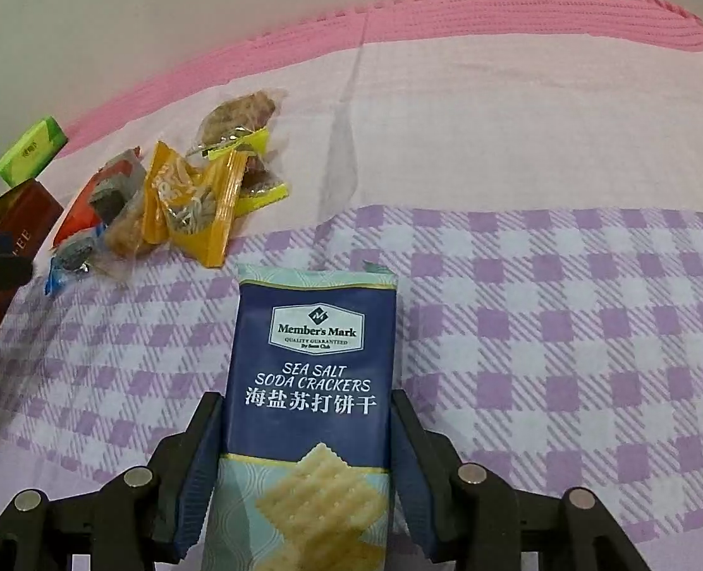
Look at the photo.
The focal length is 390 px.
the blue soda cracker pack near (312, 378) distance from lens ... 11.4 centimetres
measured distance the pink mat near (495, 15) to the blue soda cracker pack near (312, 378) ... 40.9 centimetres
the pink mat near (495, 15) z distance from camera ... 31.8 centimetres
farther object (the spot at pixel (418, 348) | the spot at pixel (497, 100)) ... The spot at pixel (497, 100)
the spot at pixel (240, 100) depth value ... 26.4 centimetres
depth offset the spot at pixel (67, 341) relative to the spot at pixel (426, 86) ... -6.1 centimetres
